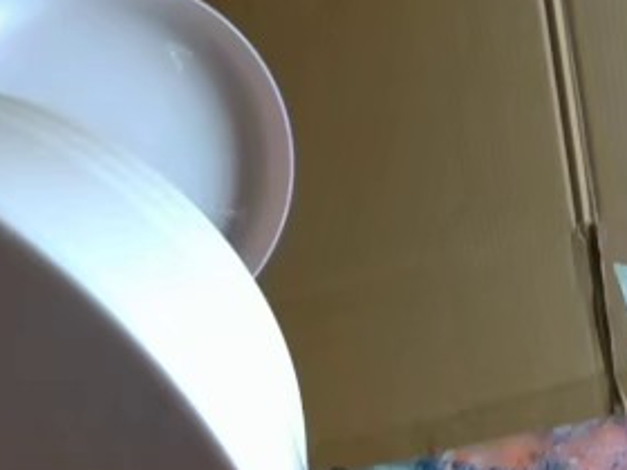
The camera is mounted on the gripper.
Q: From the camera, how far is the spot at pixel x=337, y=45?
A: 25.8 inches
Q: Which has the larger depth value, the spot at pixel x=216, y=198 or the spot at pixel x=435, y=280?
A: the spot at pixel x=435, y=280
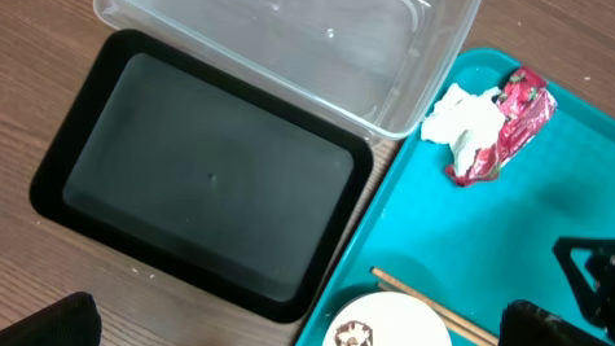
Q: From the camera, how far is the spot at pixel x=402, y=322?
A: 15.8 inches
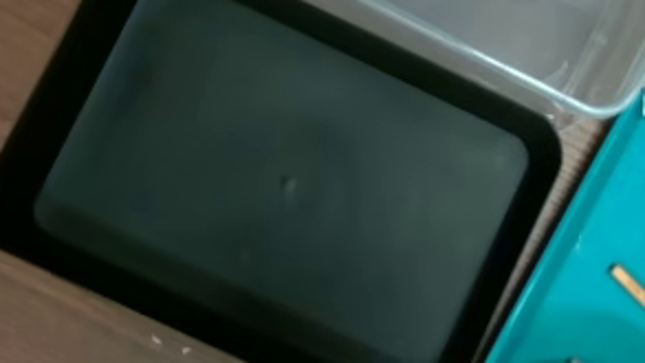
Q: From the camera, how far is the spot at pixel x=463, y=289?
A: 16.3 inches
